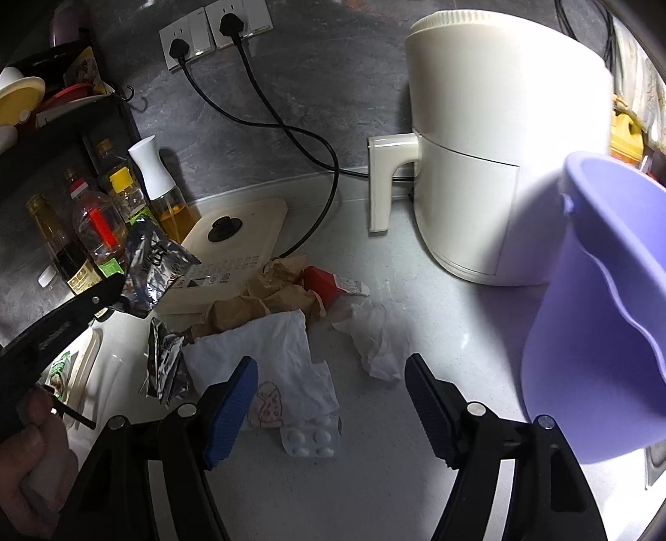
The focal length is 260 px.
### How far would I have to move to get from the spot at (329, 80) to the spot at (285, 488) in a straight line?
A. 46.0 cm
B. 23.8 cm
A. 46.0 cm

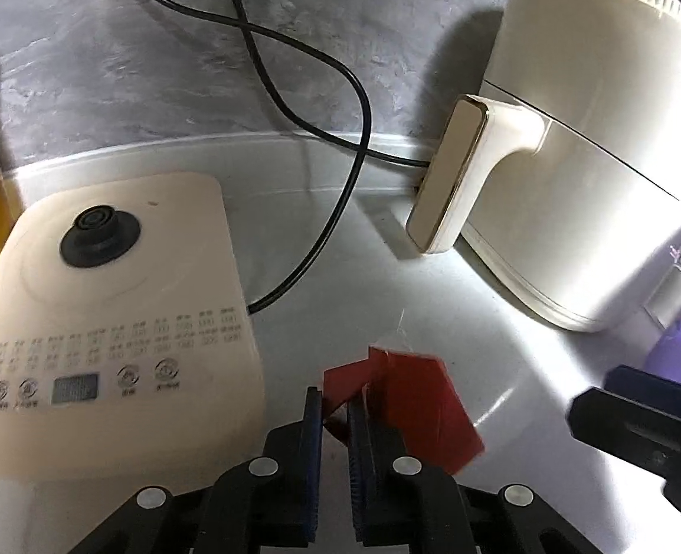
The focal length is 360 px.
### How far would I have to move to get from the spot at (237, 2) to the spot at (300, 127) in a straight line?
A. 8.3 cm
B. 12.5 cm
B. 12.5 cm

